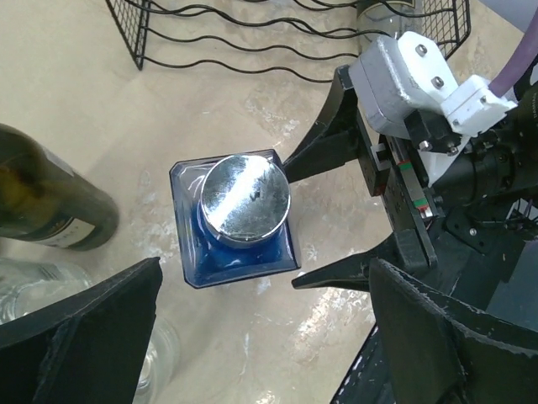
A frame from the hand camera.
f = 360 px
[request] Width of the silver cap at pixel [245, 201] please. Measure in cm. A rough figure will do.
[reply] 3 cm
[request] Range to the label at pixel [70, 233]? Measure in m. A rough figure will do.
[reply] 0.32 m
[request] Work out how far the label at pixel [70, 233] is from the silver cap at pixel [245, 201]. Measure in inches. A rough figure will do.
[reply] 10 in
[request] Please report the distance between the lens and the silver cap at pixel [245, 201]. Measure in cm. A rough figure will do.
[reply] 13 cm
